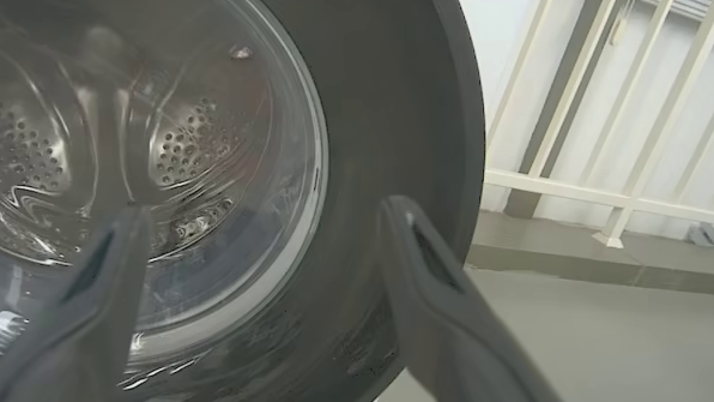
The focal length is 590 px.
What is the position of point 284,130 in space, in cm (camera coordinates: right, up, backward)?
(-5.3, 5.3, -43.3)

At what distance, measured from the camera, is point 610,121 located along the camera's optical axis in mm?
1819

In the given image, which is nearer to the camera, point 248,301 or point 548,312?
point 248,301

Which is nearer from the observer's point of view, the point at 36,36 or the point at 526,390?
the point at 526,390

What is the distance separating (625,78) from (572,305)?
0.703m

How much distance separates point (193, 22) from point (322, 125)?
4.58 inches

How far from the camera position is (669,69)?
185.5cm

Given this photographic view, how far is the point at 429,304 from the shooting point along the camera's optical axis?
82 millimetres

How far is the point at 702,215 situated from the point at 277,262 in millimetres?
2053

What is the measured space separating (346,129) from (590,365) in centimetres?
116.6

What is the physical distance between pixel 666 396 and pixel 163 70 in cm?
134.4

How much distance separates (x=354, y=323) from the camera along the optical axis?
1.424 feet

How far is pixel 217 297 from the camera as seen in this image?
47.2 centimetres

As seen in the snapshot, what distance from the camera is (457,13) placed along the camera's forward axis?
0.336 meters

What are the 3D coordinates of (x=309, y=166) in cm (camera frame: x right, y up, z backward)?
(-3.4, 2.5, -43.5)

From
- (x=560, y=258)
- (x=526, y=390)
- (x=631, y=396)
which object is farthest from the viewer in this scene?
(x=560, y=258)

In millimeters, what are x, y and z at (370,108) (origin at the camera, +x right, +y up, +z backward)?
(11, 62, -395)

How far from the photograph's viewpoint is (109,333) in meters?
0.082

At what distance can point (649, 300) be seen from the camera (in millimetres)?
1844

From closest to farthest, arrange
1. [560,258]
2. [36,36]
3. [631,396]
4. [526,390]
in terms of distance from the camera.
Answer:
[526,390], [36,36], [631,396], [560,258]

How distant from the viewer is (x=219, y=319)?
1.536 feet

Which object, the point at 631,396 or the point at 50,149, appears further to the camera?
the point at 631,396

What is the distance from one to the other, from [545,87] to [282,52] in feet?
5.045
